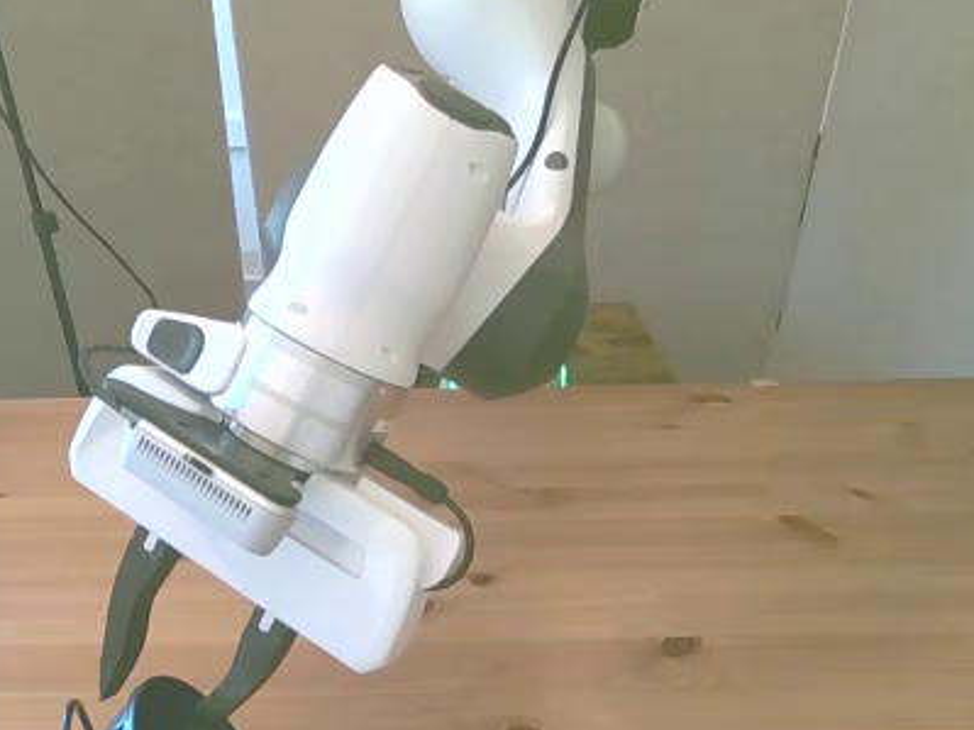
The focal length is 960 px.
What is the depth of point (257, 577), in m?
0.452
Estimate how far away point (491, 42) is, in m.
0.586
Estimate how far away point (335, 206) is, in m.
0.404
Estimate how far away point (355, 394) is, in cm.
41.9
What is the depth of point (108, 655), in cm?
49.6
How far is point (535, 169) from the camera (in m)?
0.560
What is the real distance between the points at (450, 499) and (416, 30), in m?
0.351
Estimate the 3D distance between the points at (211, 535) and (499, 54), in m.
0.350
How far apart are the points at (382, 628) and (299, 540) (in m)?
0.056
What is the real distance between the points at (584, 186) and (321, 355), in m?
0.234
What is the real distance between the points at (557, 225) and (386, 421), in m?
0.174
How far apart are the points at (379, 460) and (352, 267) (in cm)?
9.0
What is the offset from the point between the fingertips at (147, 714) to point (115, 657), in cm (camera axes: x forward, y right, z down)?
0.2, -1.7, -2.9
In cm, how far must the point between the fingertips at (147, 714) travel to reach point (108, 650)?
3.9
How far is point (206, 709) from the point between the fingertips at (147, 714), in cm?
4.5
